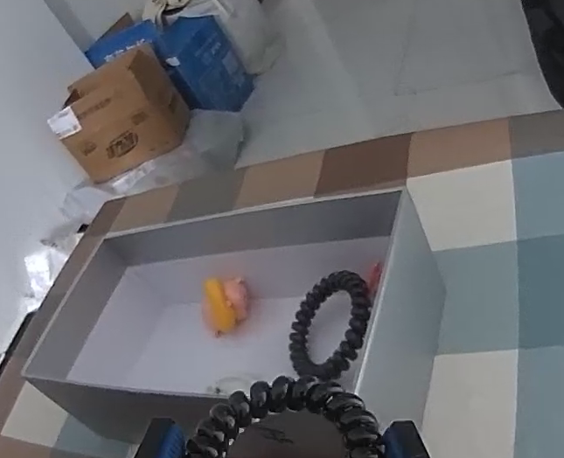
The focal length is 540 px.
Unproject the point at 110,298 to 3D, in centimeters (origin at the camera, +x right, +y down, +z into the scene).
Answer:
(-9.9, 3.9, 29.8)

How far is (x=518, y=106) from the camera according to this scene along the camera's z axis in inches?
39.51

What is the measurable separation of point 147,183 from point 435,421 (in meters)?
1.063

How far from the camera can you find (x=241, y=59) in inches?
61.46

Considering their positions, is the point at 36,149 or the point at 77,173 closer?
the point at 36,149

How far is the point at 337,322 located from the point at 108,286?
0.134m

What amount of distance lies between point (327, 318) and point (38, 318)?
25.8cm

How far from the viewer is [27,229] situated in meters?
1.179

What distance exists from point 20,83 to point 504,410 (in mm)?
1313

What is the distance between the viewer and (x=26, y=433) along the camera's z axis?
0.995 ft

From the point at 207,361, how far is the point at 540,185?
0.657 feet

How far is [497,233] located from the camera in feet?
0.825

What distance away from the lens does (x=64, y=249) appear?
1141 millimetres

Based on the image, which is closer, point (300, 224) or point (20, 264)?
point (300, 224)

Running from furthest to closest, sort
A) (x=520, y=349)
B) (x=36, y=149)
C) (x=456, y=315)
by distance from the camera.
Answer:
(x=36, y=149), (x=456, y=315), (x=520, y=349)

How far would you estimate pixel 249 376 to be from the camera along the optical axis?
258 millimetres

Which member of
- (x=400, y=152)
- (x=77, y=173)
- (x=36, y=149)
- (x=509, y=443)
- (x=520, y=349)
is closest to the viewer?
(x=509, y=443)

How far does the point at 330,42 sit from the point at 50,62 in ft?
2.754

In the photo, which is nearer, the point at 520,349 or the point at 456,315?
the point at 520,349

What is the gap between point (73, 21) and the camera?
1.374 m

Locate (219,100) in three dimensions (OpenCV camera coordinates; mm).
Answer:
(-169, -356, 1448)

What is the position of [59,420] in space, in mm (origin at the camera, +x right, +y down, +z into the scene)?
(-139, 116, 299)

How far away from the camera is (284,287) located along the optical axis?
278mm
